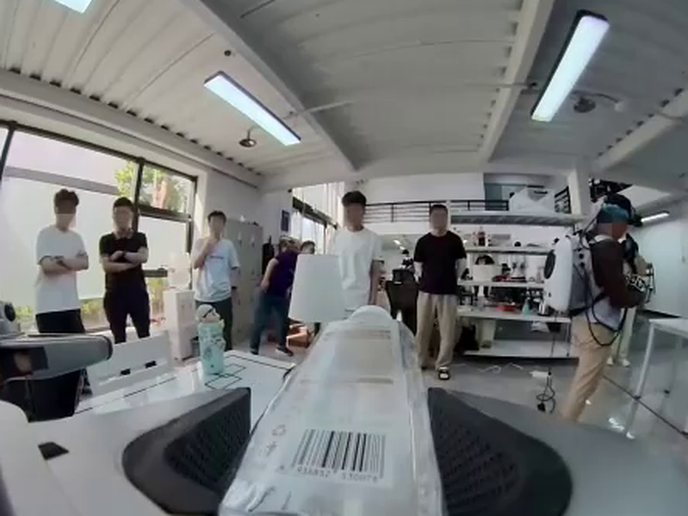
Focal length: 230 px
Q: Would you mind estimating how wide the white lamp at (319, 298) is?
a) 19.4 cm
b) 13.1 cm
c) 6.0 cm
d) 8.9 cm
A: b)
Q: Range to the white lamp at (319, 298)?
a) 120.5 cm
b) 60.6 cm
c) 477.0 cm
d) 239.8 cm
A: b)
